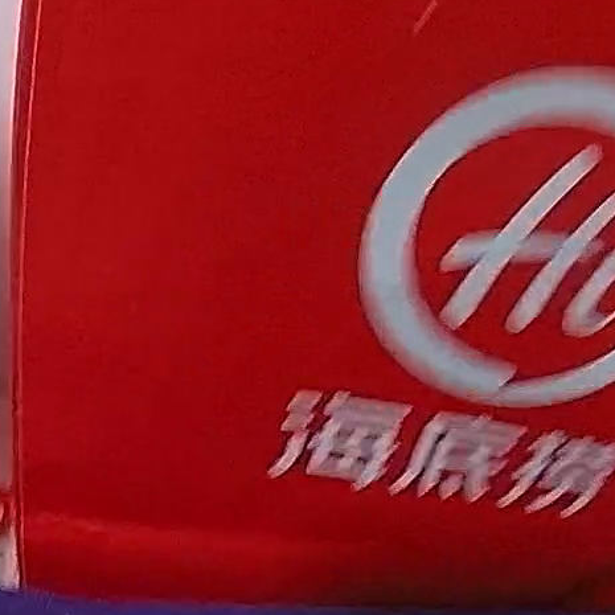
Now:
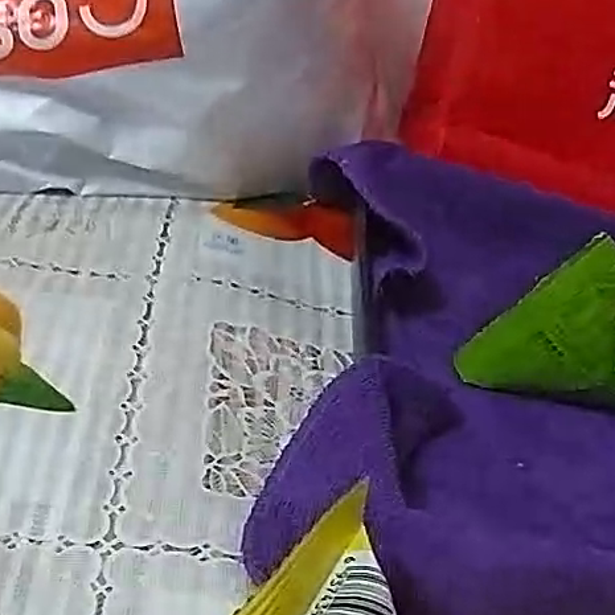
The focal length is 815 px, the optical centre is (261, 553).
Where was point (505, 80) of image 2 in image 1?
[96, 448]
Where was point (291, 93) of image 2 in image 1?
out of view
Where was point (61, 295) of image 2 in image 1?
out of view
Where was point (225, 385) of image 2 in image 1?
out of view
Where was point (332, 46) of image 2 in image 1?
out of view
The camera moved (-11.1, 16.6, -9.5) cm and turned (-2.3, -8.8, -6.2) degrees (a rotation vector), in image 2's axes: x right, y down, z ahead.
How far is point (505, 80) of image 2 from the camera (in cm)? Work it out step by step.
Match in image 1: (96, 448)
Lens distortion: too large to triangulate
Estimated depth ≈ 29.4 cm
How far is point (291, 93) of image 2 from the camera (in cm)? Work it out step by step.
Match in image 1: out of view, so can't triangulate
Estimated depth ≈ 28.4 cm
